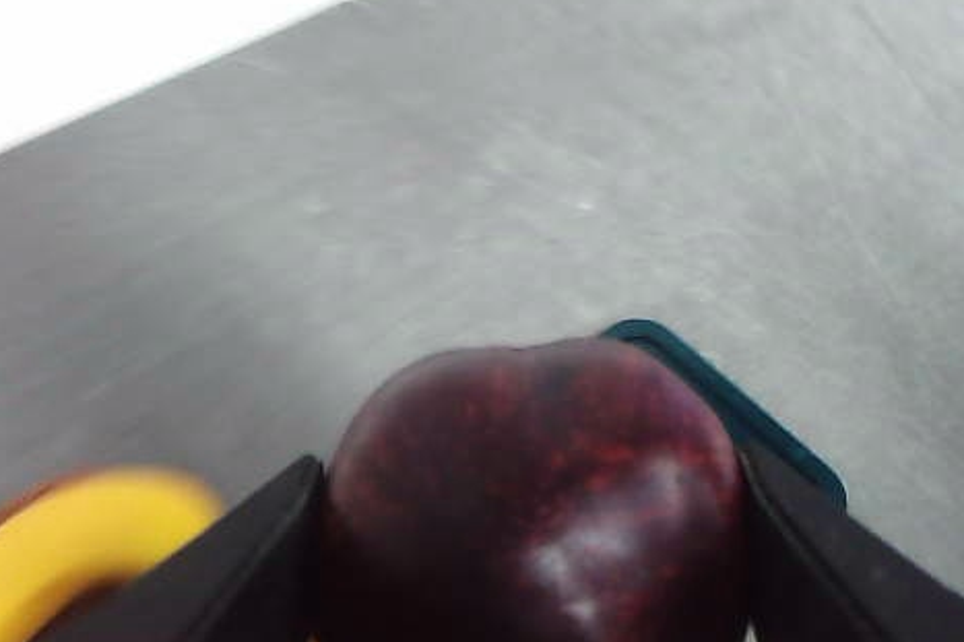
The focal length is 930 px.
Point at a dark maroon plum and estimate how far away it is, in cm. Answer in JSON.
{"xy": [533, 515], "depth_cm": 9.6}
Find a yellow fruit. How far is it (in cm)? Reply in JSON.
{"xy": [116, 521], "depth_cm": 35.2}
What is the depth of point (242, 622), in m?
0.09
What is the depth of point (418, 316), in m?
0.54
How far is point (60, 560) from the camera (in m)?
0.35
